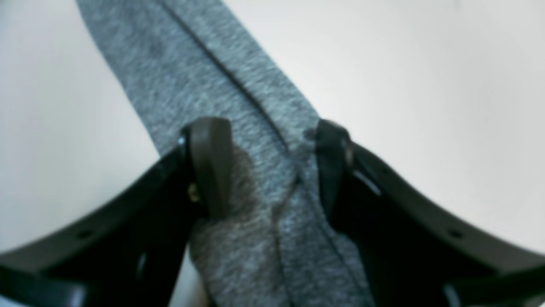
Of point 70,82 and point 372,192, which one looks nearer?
point 372,192

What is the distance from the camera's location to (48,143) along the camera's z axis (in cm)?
13.1

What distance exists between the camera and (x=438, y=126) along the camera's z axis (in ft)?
0.35

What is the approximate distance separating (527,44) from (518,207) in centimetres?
9.0

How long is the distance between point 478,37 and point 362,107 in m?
0.08

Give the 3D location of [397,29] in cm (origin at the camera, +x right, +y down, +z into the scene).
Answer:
(7.1, -7.1, 13.3)

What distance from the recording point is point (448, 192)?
3.81 inches

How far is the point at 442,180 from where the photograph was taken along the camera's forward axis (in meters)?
0.10

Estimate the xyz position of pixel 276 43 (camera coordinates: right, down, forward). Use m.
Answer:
(0.002, -0.065, 0.136)

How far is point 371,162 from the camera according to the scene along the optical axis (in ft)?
0.26

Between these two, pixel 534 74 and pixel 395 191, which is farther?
pixel 534 74

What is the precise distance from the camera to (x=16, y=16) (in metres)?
0.19

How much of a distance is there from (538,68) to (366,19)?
88 mm

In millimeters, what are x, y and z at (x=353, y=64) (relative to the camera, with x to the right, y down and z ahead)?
(44, -49, 127)

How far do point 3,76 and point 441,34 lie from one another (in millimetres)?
286

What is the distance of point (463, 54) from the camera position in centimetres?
12.1

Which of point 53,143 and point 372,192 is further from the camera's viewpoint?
point 53,143

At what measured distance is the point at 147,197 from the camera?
0.07 m

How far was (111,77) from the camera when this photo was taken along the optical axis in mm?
140

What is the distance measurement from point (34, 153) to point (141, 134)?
0.216ft

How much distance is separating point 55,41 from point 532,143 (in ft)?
0.95
